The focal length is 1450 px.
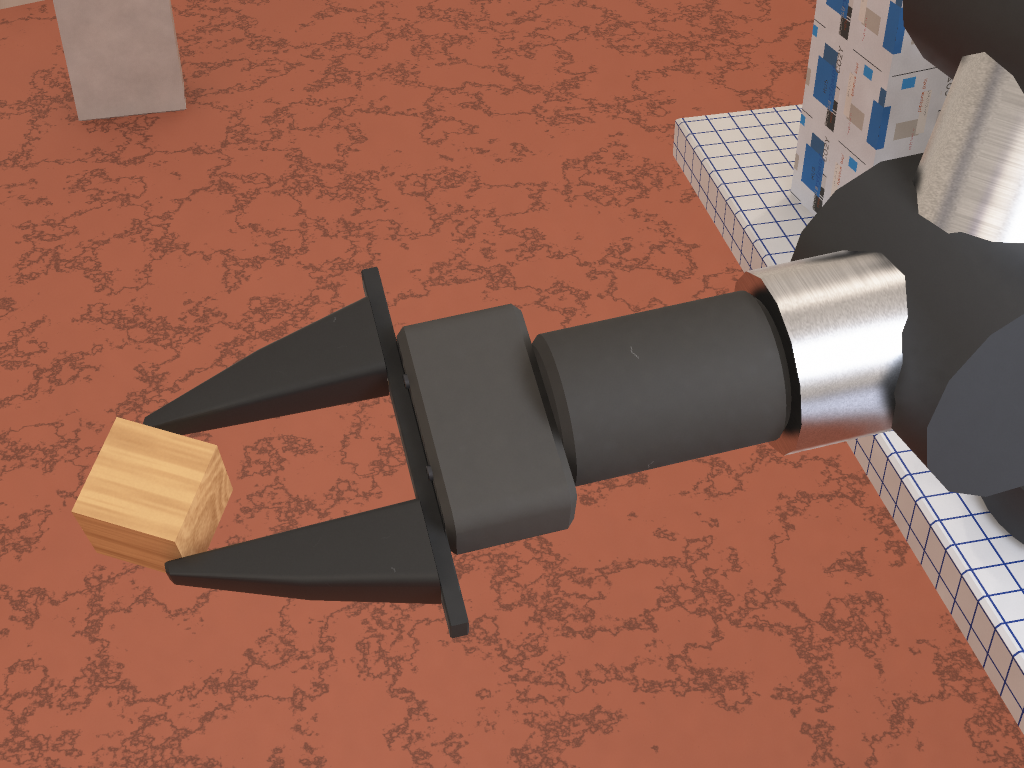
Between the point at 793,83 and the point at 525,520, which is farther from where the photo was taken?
the point at 793,83

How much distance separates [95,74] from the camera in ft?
8.660

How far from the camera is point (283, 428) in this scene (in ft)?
6.617

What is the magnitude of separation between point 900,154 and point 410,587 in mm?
460

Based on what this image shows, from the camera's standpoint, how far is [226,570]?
0.448 meters

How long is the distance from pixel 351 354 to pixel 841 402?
161 mm

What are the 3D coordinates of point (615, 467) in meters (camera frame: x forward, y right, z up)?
(0.472, 0.034, -0.027)

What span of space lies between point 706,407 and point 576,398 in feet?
0.140

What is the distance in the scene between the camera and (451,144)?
2.622 metres

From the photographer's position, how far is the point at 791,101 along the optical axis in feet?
8.998

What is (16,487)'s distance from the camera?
6.320ft

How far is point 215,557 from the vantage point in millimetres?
451

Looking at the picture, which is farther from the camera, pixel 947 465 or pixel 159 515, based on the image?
pixel 947 465

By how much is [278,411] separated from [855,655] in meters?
1.341

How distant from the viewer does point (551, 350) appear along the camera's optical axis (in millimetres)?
467

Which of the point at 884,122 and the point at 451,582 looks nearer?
the point at 451,582

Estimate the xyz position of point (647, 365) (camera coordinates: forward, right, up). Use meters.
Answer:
(0.463, 0.043, 0.006)
